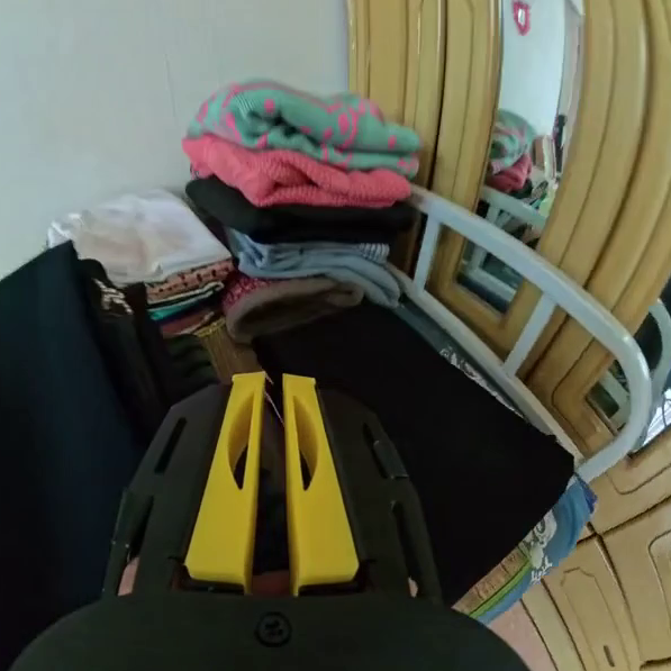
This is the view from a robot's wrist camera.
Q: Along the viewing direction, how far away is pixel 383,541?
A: Around 6.1 cm.
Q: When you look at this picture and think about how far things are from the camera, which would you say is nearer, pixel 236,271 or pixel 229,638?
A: Pixel 229,638.
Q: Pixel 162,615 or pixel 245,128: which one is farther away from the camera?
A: Pixel 245,128.
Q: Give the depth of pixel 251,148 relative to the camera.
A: Around 33.4 cm.
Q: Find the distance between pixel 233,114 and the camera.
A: Around 30.7 cm.
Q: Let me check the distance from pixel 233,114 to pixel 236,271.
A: Around 21.4 cm.
